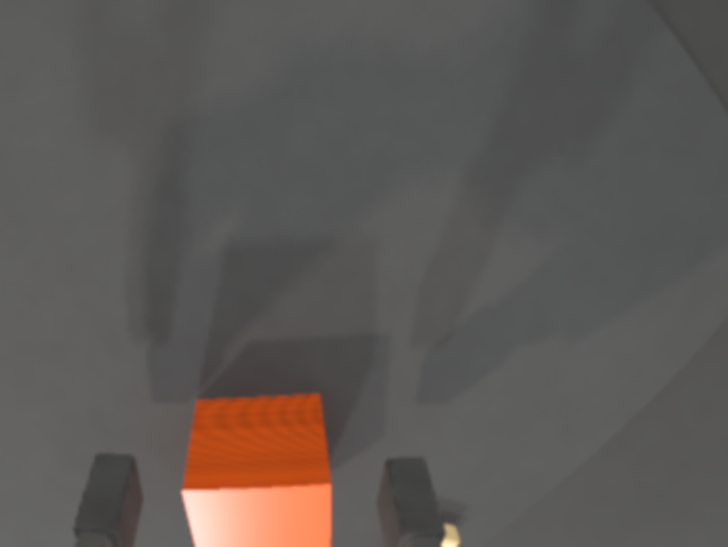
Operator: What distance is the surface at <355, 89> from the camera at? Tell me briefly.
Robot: That's 130 millimetres.
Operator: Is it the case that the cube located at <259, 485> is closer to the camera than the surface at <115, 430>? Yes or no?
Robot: yes
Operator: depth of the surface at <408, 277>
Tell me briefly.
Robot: 154 millimetres, roughly.
